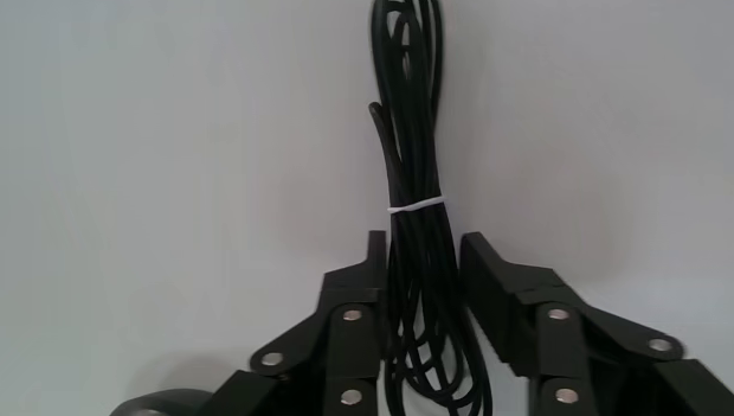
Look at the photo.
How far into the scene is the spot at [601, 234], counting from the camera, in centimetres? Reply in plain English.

The spot at [601, 234] is at a depth of 15.9cm.

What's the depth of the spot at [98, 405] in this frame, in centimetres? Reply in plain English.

Relative to the camera, the spot at [98, 405] sits at a depth of 22.4cm.

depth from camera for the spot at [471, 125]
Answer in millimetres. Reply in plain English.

In camera coordinates, the spot at [471, 125] has a depth of 167mm.

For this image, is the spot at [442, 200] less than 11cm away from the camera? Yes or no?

no

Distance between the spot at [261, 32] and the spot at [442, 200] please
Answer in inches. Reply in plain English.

The 3D distance between the spot at [261, 32] and the spot at [442, 200] comes to 3.5in.

